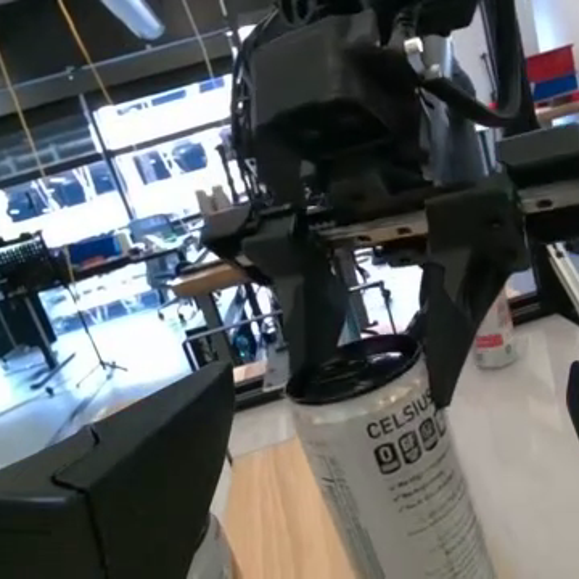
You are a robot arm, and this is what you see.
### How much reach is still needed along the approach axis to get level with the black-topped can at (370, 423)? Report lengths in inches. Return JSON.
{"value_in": 2.2}

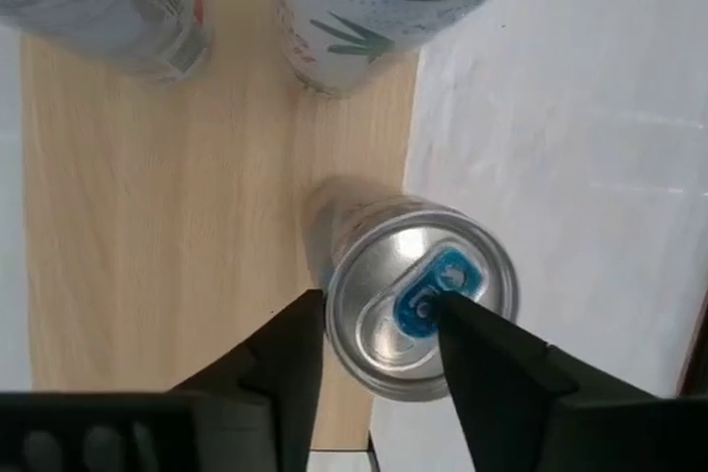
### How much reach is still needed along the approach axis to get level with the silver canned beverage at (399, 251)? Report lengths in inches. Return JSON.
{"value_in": 0.3}

